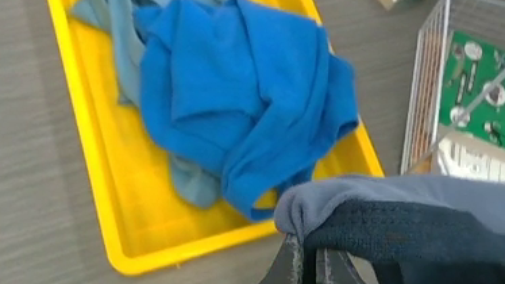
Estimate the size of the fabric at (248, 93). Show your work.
Actual size ≈ 19.8 cm
Edge pixels: (152, 7), (320, 158)
Size in the image = √((320 − 152)² + (158 − 7)²) = 226 px
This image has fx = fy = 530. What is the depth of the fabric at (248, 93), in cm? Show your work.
Depth = focal length × actual size / size in the image = 530 × 19.8 / 226 = 46.4 cm
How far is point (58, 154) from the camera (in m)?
0.49
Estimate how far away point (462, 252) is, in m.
0.16
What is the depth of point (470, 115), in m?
0.56
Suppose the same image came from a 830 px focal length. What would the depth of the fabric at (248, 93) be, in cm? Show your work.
Depth = focal length × actual size / size in the image = 830 × 19.8 / 226 = 72.7 cm
